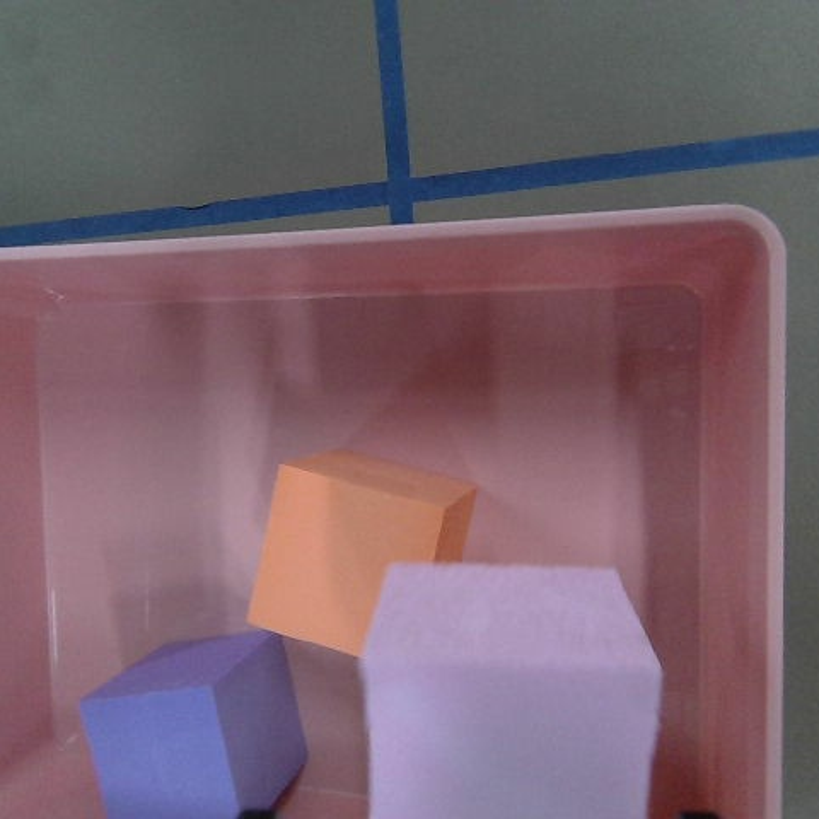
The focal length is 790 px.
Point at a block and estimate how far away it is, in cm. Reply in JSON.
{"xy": [512, 678], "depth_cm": 15.8}
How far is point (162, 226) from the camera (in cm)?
36.2
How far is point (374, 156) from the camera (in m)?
0.33
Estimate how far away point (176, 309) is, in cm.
35.8
